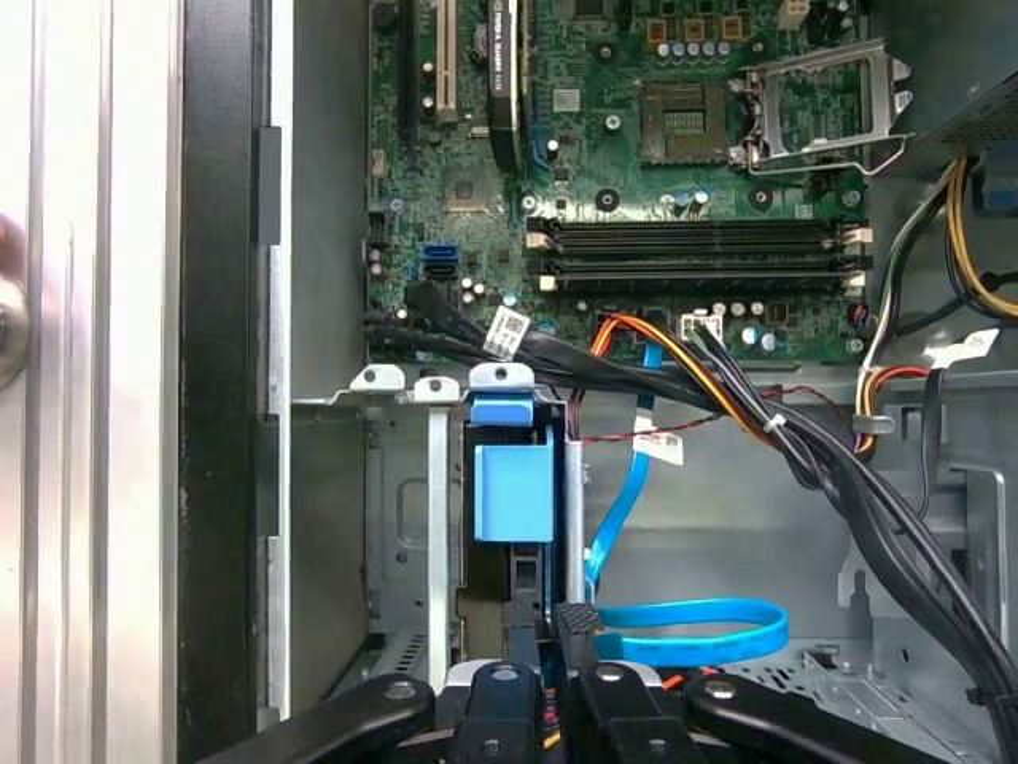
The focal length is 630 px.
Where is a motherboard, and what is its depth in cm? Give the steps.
Pixel: (560, 175)
Opposite edges: (368, 181), (862, 181)
Apparent size = 862 − 368 = 494 px
Physical size ≈ 24.2 cm
Depth = focal length × physical size ÷ apparent size = 630 × 24.2 ÷ 494 = 30.9 cm
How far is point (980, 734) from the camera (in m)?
0.233
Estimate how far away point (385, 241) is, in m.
0.308
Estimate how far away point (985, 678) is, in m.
0.187
